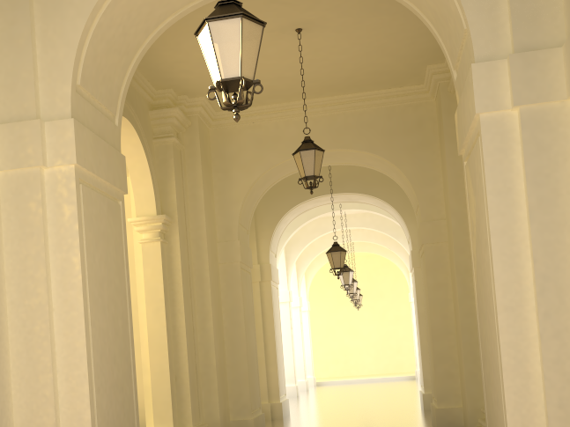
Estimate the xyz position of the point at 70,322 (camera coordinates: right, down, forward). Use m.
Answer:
(-1.96, 0.99, 6.89)

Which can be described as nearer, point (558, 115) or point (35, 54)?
point (558, 115)

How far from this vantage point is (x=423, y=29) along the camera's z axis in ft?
42.0

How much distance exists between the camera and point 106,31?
776cm

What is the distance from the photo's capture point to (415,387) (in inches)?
1130

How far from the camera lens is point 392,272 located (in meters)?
41.5

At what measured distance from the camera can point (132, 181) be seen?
13.5m

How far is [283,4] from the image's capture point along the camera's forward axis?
11425 millimetres

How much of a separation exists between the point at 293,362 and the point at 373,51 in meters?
17.0

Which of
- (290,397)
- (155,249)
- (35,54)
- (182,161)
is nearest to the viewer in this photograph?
(35,54)

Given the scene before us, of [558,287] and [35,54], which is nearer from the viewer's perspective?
[558,287]

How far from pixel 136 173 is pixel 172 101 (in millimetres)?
1836

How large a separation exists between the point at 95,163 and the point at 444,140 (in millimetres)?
8259

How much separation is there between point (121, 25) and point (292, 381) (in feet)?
71.9

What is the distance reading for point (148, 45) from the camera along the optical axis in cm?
869

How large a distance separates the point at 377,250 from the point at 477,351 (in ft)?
74.6

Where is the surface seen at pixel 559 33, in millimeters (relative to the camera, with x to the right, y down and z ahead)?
(2214, -1427, 6679)

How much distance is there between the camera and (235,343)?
49.8ft

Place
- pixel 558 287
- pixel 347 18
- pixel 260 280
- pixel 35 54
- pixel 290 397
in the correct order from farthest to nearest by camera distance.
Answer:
pixel 290 397, pixel 260 280, pixel 347 18, pixel 35 54, pixel 558 287

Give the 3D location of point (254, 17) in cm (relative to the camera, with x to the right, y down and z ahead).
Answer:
(-21, -129, 536)

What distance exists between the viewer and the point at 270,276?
65.1ft

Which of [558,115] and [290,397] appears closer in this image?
[558,115]

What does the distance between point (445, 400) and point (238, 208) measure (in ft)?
18.1
